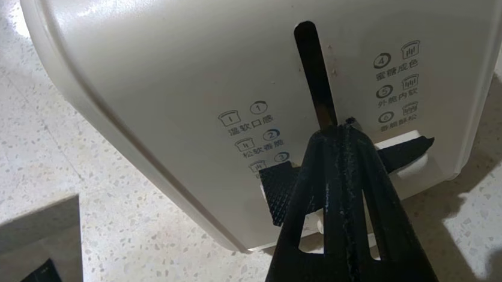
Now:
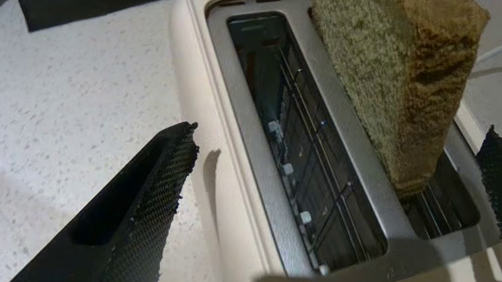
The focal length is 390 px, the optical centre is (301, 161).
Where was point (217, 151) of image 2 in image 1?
out of view
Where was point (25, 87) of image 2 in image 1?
hidden
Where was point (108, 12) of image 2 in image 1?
out of view
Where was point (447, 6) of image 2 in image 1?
out of view
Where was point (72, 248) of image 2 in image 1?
on the gripper
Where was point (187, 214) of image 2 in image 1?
hidden
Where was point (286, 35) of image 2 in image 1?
out of view
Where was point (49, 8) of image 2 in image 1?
out of view
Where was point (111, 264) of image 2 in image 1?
on the gripper
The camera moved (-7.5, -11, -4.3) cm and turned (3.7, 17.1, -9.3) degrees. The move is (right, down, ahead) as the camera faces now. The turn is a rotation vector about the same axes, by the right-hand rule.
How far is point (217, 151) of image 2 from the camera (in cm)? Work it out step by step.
Match in image 1: out of view, so can't triangulate
Depth by eye ~ 15.3 cm
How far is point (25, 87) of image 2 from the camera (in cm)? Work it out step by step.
Match in image 1: hidden, so can't triangulate
Depth by eye ~ 33.9 cm
